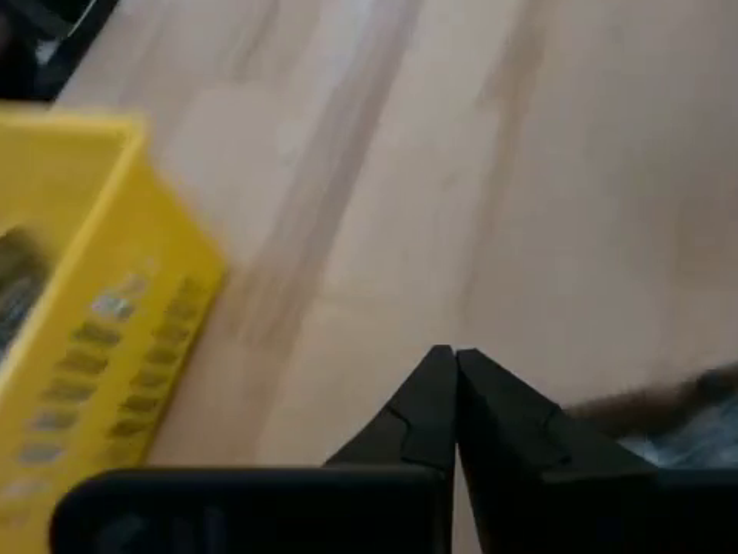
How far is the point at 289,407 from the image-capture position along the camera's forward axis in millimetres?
138

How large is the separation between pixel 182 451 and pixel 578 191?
0.132m

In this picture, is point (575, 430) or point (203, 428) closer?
point (575, 430)

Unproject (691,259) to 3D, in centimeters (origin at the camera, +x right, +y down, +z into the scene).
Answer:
(7.6, -0.4, 11.3)

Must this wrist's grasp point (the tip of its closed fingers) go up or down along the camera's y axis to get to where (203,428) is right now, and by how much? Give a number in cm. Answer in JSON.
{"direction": "down", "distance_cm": 2.4}

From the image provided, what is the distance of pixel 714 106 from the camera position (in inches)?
4.96

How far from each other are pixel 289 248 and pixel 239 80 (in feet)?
0.305

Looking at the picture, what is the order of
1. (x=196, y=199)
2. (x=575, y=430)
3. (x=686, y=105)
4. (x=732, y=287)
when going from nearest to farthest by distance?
(x=575, y=430) → (x=732, y=287) → (x=686, y=105) → (x=196, y=199)

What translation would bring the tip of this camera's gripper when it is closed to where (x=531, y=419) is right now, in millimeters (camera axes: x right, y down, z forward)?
(5, 1, -38)

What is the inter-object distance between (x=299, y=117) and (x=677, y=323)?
139mm

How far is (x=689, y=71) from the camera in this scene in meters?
0.133

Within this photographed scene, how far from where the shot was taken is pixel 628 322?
11.3 centimetres

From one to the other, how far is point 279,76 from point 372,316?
0.118 m

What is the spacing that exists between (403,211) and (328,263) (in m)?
0.027

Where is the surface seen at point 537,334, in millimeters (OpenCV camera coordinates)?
(41, 14, 119)

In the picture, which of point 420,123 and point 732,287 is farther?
point 420,123

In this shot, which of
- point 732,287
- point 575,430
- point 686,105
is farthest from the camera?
point 686,105

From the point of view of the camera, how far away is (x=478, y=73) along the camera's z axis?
0.166 m

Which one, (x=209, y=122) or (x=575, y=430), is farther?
(x=209, y=122)

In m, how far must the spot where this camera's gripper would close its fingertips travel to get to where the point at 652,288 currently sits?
0.052

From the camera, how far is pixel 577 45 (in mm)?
154

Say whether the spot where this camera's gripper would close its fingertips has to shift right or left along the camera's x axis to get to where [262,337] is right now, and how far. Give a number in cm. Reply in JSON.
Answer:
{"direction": "left", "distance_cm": 4.9}

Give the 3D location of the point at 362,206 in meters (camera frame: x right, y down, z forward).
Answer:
(-0.002, -0.022, 0.155)

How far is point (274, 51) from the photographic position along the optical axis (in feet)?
0.705

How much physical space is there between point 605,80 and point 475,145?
0.042 metres

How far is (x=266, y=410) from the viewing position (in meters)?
0.140

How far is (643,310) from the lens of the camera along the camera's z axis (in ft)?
0.368
